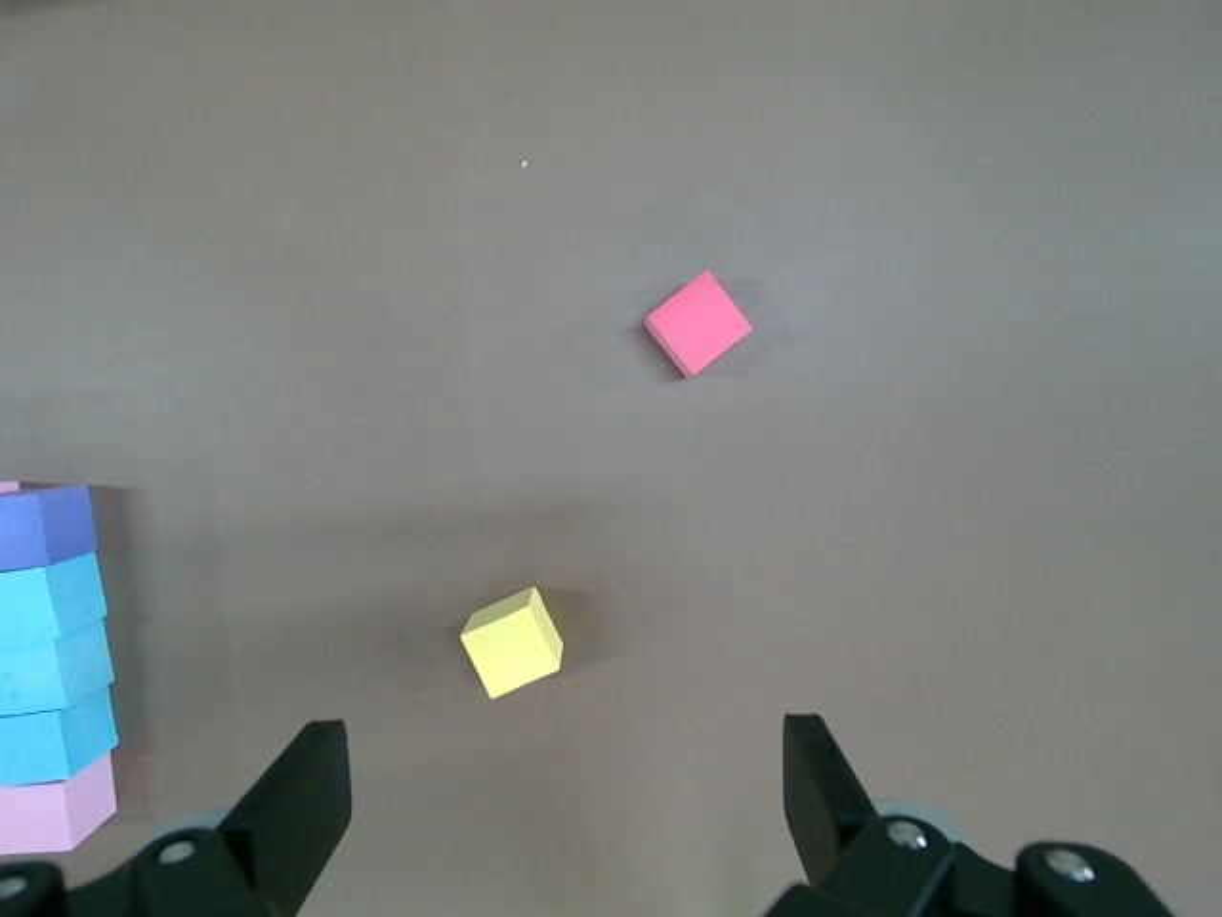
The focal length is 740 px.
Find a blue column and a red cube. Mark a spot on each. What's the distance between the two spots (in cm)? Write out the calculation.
Blue column: pixel (52, 660), depth ~ 59.8 cm
Red cube: pixel (699, 323), depth ~ 57.8 cm
Difference in the image plane ~ 59.1 cm
Depth difference = 59.8 - 57.8 = 2.0 cm
Distance = sqrt(difference in the image plane**2 + depth difference**2) = sqrt(59.1**2 + 2.0**2) = 59.1 cm
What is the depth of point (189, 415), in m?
0.641
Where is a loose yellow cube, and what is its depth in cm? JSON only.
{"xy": [510, 644], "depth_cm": 59.9}
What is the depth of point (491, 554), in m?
0.651
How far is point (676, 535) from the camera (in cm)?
64.9
